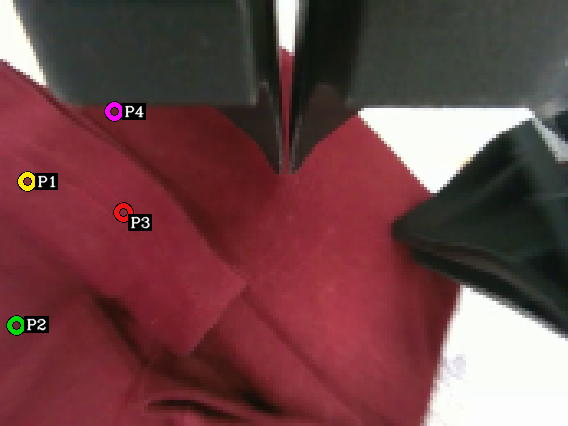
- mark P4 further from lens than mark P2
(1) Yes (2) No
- 1
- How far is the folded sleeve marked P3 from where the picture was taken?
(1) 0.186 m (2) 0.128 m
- 2
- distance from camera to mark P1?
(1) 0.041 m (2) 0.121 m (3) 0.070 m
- 2
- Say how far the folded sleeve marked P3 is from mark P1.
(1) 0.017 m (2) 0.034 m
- 2
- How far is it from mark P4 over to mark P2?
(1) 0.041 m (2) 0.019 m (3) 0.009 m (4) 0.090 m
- 4
